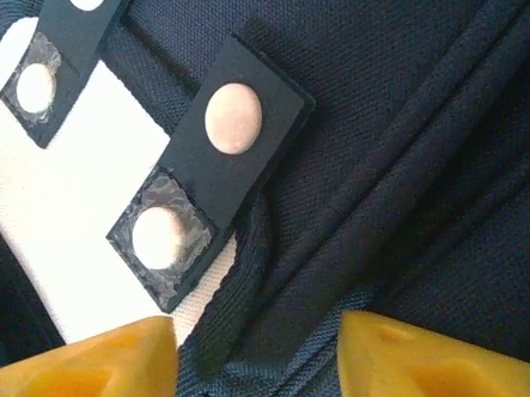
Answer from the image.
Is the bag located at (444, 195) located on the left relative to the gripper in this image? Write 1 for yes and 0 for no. 0
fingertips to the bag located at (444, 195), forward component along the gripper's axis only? 0.9 centimetres
